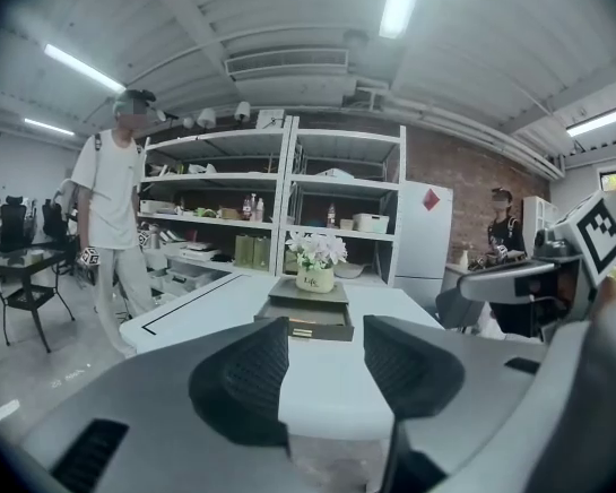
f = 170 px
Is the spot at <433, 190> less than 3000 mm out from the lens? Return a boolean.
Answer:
True
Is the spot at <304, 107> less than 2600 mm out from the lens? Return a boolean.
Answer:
True
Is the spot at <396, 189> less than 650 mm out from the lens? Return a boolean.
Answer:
False
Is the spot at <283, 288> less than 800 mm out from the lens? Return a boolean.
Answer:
True
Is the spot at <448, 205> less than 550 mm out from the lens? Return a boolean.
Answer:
False
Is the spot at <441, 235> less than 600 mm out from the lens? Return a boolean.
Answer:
False
